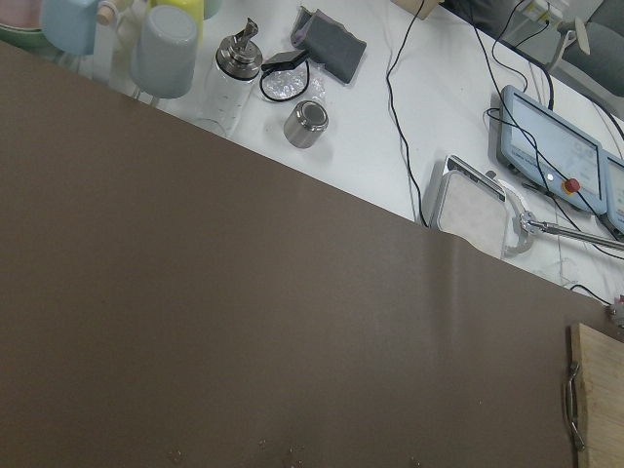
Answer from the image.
pixel of the bottle	(235, 67)
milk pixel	can't see any milk
the spot at pixel (501, 344)-the spot at pixel (275, 373) closer to camera	the spot at pixel (275, 373)
